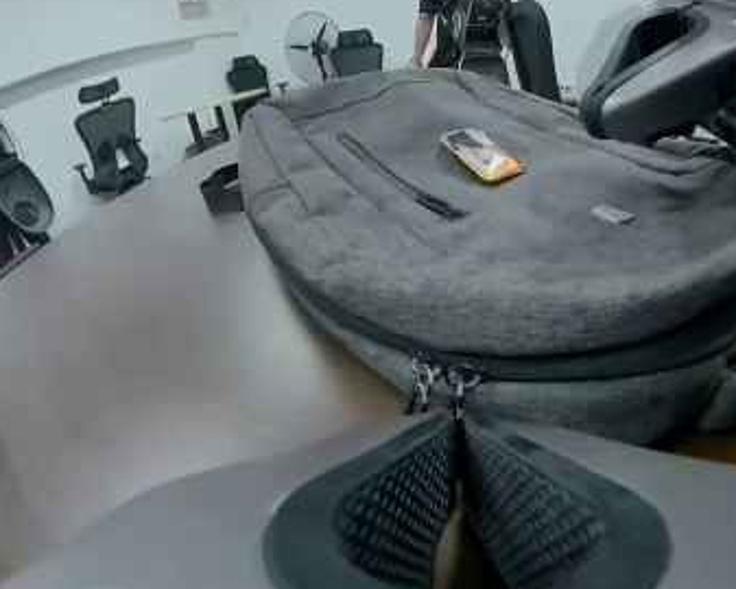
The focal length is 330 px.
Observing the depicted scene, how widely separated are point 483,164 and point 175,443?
263 mm

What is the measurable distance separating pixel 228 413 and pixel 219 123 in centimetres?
349.0

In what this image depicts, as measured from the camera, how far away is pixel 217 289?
245 mm

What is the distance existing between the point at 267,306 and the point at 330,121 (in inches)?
7.94

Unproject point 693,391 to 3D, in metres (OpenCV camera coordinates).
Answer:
(0.124, 0.044, 0.089)

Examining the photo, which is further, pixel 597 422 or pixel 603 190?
pixel 603 190

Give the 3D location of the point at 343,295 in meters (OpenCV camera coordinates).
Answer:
(-0.011, 0.001, 0.151)

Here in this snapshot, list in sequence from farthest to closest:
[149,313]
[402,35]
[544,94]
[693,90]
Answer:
1. [402,35]
2. [544,94]
3. [149,313]
4. [693,90]

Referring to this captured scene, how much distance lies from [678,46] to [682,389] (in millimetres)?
156

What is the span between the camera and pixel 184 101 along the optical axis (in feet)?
9.781

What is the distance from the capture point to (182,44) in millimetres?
2720

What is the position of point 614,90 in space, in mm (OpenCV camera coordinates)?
(107, -92, 104)

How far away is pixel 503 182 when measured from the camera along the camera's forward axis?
0.719 feet

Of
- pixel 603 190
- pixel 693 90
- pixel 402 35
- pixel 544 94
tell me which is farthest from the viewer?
pixel 402 35

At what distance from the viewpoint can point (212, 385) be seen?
17.7cm

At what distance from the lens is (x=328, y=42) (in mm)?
2776

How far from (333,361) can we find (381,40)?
3603mm

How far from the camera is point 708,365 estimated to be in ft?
0.285

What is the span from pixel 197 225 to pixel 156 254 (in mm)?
53

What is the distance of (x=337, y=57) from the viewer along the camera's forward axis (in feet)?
8.397

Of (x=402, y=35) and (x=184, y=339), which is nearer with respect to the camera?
(x=184, y=339)

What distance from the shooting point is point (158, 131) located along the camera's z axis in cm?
285.3

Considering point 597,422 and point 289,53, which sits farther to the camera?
point 289,53
